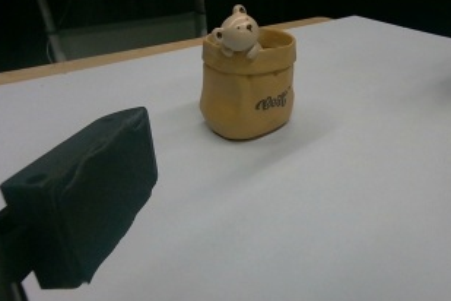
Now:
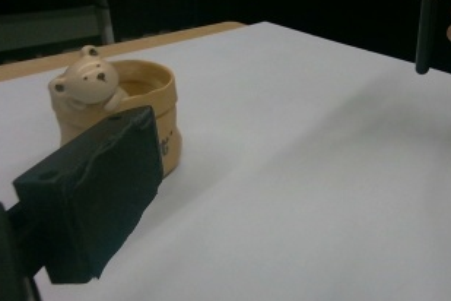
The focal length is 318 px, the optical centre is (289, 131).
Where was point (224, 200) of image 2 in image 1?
[330, 149]
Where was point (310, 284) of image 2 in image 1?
[415, 218]
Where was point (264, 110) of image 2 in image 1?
[360, 85]
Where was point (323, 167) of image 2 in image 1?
[421, 133]
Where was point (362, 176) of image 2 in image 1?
out of view
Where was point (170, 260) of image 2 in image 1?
[289, 186]
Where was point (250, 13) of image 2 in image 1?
[332, 12]
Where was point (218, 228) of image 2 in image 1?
[327, 168]
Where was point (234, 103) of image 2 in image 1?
[331, 78]
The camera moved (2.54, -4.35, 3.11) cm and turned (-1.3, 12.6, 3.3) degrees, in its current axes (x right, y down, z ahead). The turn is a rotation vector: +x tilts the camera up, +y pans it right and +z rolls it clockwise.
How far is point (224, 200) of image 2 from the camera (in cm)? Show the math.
In image 1: (330, 149)
Lens distortion: small
Corrected for the turn = (330, 149) rotated by (1.3, -12.6, -3.3) degrees = (261, 141)
Shift in y = 141 - 200 = -59 px
Pixels from centre = 141 - 131 = 10 px
Depth = (focal length * move down - pixels from centre * move ahead) / shift = (318 * (-4.35) - 10 * 3.11) / (-59) = (-1383.3 - 31.1) / (-59) = -1414.4 / (-59) = 24.0 cm
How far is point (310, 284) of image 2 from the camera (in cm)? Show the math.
In image 1: (415, 218)
Lens distortion: small
Corrected for the turn = (415, 218) rotated by (1.3, -12.6, -3.3) degrees = (343, 200)
Shift in y = 200 - 284 = -84 px
Pixels from centre = 200 - 131 = 69 px
Depth = (focal length * move down - pixels from centre * move ahead) / shift = (318 * (-4.35) - 69 * 3.11) / (-84) = (-1383.3 - 214.59) / (-84) = -1597.89 / (-84) = 19.0 cm
